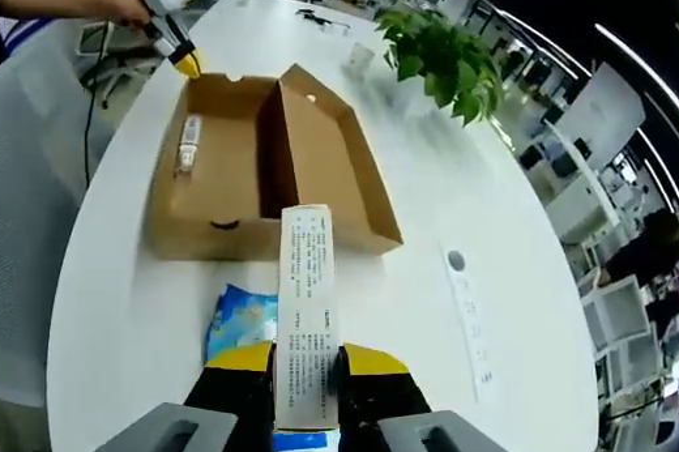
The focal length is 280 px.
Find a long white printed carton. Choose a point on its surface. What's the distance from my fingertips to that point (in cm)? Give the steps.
Where the fingertips would meet: pixel (329, 327), depth ≈ 12.8 cm
Long white printed carton: pixel (306, 311), depth ≈ 11.6 cm
Ahead = object depth - fingertip depth = 11.6 - 12.8 = -1.2 cm
Right of the fingertips ≈ -1.2 cm
Down from the fingertips ≈ -1.3 cm
Straight-line distance = √(ahead² + right² + down²) = √((-1.2)² + (-1.2)² + (-1.3)²) = 2.1 cm
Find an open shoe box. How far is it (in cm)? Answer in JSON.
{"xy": [268, 161], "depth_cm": 42.1}
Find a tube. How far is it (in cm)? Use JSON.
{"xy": [188, 145], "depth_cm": 36.5}
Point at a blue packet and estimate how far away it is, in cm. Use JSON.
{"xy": [238, 318], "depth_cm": 25.2}
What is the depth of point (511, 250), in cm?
50.2
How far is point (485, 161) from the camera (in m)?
0.70
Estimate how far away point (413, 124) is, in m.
0.66
